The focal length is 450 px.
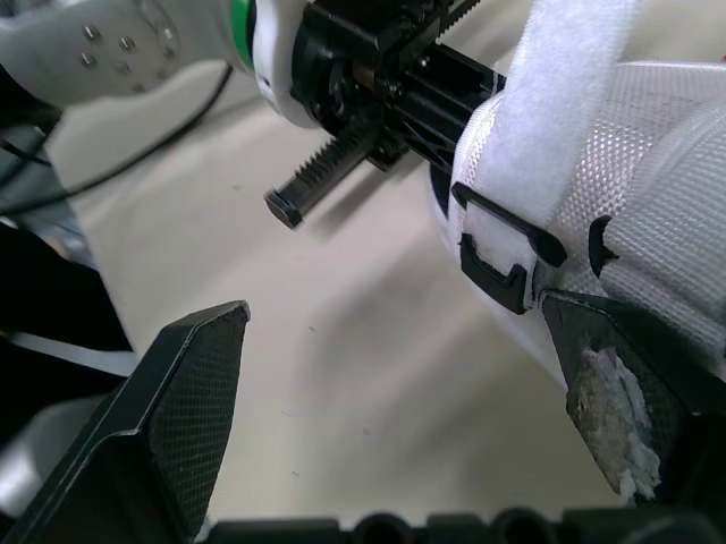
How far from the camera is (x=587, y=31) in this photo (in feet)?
0.24

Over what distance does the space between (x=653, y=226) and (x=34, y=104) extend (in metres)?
0.22

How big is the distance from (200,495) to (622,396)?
6.9cm

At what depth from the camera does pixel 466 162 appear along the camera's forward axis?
106 mm

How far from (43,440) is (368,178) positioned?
300 mm

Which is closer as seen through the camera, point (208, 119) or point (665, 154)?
point (665, 154)

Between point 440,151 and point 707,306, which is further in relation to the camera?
point 440,151

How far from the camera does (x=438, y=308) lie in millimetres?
151

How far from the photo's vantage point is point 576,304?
0.264 ft

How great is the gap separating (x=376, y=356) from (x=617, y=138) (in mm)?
97

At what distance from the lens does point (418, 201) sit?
0.579ft

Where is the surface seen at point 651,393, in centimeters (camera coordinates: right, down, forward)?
(4.1, 1.7, 6.2)

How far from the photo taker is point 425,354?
5.67 inches

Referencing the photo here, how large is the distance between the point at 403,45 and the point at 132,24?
10.9 centimetres

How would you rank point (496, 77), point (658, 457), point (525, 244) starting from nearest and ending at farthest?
point (658, 457) < point (525, 244) < point (496, 77)

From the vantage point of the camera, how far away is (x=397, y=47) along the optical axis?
0.13 meters

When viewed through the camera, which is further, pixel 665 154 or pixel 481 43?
pixel 481 43

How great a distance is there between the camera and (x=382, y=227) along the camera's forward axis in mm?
176

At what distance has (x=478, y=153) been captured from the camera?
4.07 inches

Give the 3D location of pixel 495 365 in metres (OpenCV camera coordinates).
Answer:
(0.040, 0.028, 0.135)

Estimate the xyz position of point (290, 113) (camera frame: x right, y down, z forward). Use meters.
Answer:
(-0.026, -0.057, 0.159)

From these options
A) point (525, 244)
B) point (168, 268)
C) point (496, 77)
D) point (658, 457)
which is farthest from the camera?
point (168, 268)

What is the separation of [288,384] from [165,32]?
14.4cm
